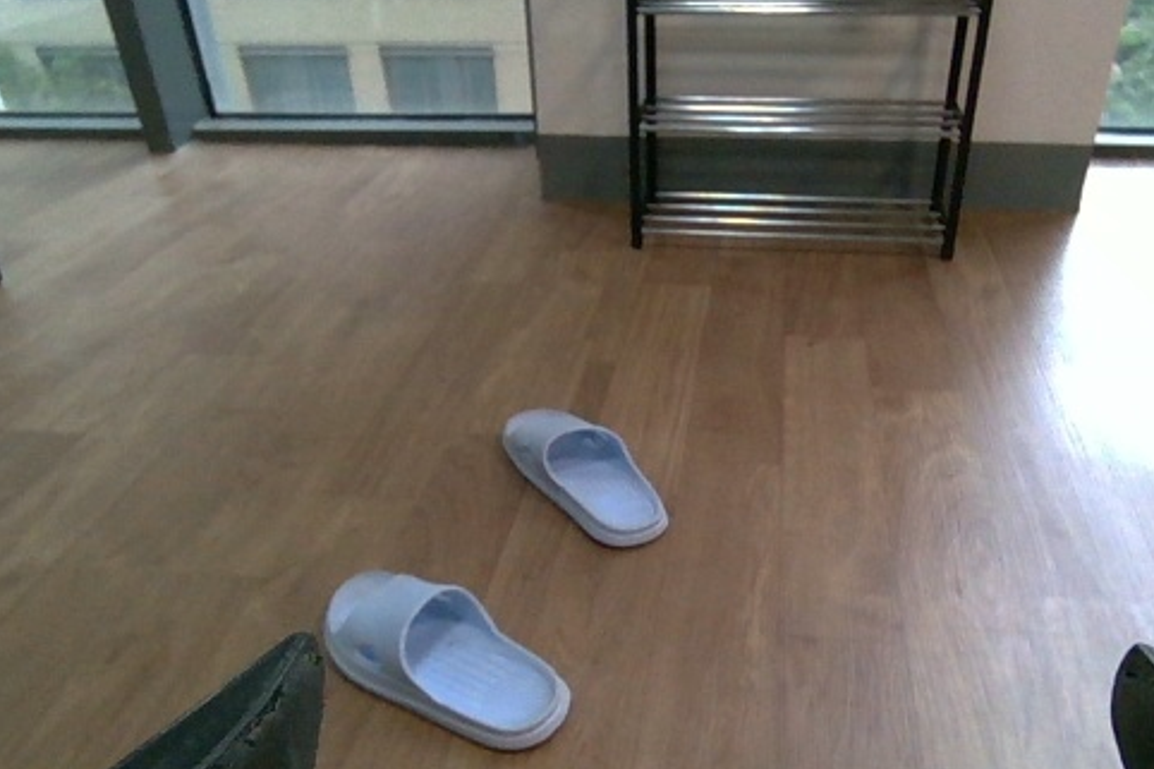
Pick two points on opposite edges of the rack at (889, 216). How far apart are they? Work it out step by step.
Real size ≈ 56.0 cm
Opposite edges: (628, 63), (982, 63)
Size in the image = 982 − 628 = 354 px
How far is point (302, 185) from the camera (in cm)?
191.4
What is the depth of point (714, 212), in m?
1.707
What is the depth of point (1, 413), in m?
1.179
